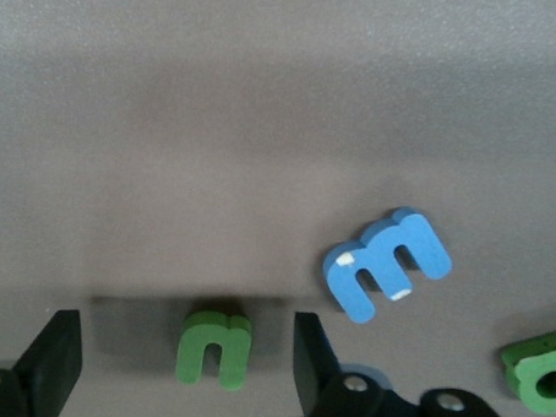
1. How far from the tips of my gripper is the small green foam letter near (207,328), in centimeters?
1.7 cm
